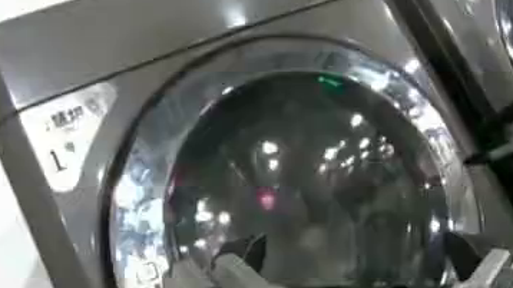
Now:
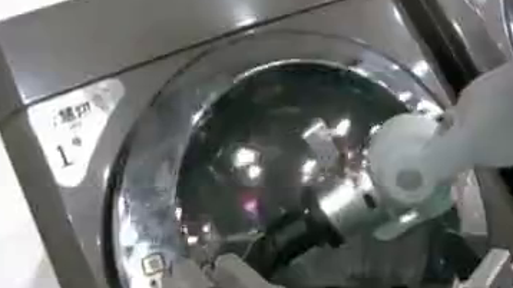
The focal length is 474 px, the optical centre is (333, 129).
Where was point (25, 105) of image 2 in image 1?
[16, 110]
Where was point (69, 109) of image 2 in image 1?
[61, 114]
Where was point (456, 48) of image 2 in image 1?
[448, 47]
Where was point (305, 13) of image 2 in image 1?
[298, 14]
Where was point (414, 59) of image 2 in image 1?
[407, 60]
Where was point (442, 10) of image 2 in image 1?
[433, 9]
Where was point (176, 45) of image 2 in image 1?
[169, 47]
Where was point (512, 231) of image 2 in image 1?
[505, 228]
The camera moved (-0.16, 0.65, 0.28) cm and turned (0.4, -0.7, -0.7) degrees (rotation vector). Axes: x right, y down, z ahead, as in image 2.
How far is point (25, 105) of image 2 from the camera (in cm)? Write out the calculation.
In image 1: (16, 110)
Lens distortion: small
With the camera's turn undone = (16, 110) rotated by (-0.4, 0.7, 0.7) degrees = (25, 110)
Shift in y = 110 - 105 = 5 px, too small to triangulate
Depth by eye ≈ 62.6 cm
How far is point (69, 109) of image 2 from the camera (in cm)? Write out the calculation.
In image 1: (61, 114)
Lens distortion: small
With the camera's turn undone = (61, 114) rotated by (-0.4, 0.7, 0.7) degrees = (69, 114)
Shift in y = 114 - 109 = 5 px, too small to triangulate
Depth by eye ≈ 63.3 cm
